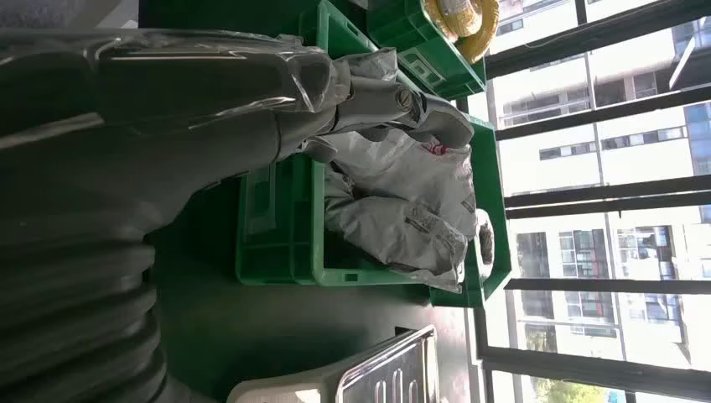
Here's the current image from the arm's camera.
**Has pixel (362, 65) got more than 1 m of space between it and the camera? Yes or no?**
no

